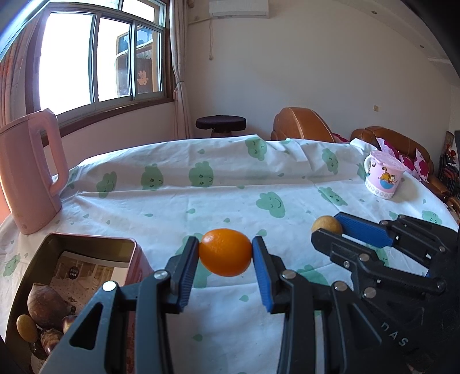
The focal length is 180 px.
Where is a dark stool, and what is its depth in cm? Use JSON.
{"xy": [220, 124], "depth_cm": 181.8}
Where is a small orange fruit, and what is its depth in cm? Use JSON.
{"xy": [225, 252], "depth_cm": 11.0}
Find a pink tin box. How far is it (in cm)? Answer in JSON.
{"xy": [86, 240], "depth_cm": 14.4}
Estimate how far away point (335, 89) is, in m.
1.737
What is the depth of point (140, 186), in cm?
29.6
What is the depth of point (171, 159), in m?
0.312
